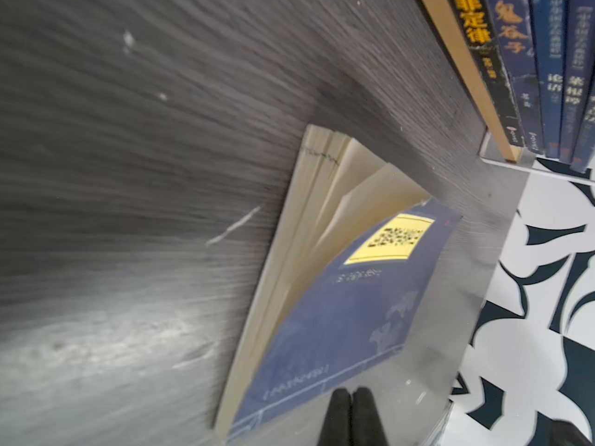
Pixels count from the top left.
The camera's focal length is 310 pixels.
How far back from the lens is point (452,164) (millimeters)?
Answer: 247 millimetres.
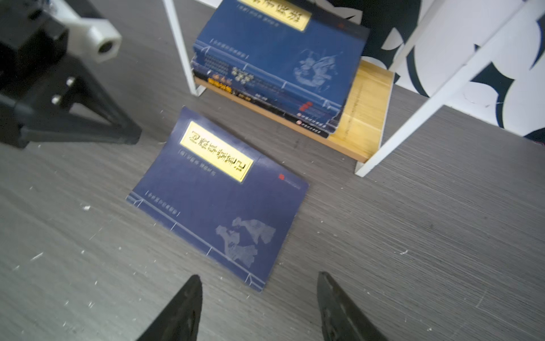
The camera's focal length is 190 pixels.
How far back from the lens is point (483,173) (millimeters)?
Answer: 307 millimetres.
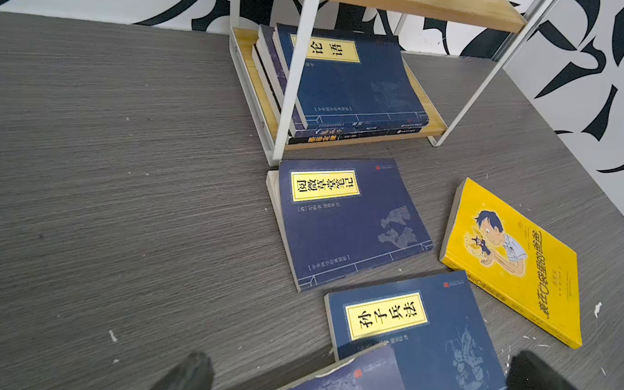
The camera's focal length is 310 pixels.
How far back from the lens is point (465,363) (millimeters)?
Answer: 308 millimetres.
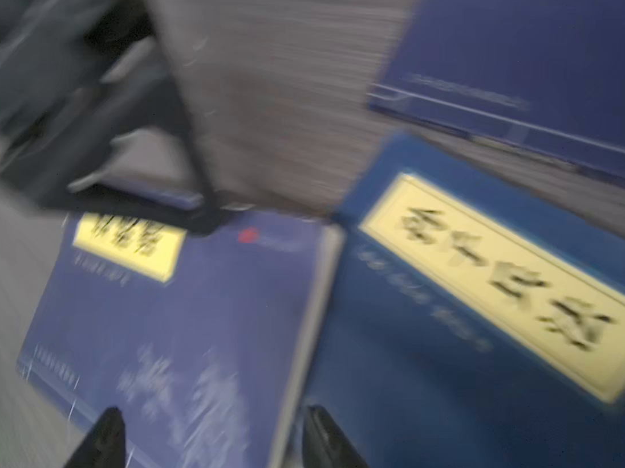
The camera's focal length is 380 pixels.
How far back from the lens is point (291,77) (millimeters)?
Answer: 241 millimetres.
